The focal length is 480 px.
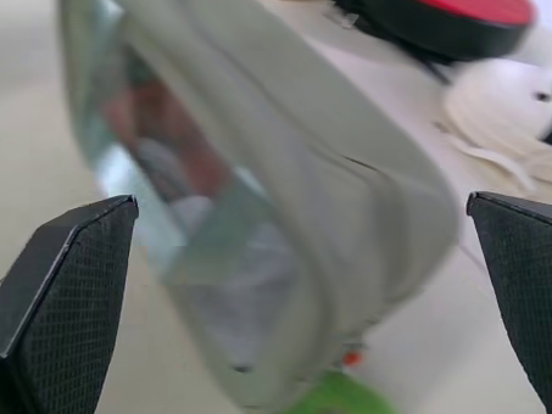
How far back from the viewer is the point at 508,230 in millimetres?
90

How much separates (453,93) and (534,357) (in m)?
0.397

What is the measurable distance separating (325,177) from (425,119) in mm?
313

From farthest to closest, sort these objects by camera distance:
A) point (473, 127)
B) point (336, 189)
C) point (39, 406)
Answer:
point (473, 127)
point (336, 189)
point (39, 406)

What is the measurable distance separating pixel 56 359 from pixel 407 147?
0.176 m

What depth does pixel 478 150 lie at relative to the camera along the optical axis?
1.395ft

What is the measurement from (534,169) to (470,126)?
0.064 m

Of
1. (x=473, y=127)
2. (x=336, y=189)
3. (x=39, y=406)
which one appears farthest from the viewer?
(x=473, y=127)

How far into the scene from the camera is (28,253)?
6.9 cm

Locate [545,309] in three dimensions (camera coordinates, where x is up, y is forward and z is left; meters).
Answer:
(-0.016, 0.078, -0.043)

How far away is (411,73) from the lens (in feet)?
1.645

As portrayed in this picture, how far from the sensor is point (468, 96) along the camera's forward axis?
425 millimetres

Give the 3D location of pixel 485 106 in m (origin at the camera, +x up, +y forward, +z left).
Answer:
(0.086, 0.415, -0.179)

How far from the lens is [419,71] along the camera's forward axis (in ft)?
1.655

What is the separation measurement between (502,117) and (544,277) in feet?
1.219

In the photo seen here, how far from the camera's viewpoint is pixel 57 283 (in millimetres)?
64

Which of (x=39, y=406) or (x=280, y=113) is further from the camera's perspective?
(x=280, y=113)

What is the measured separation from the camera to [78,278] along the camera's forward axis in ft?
0.230

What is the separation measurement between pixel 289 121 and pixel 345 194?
3.7 centimetres

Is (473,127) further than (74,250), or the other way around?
(473,127)

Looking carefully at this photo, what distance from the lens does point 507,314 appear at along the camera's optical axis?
0.091m

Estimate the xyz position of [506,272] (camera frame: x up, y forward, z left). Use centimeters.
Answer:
(-1.2, 9.0, -4.2)

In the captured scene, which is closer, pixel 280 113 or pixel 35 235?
pixel 35 235
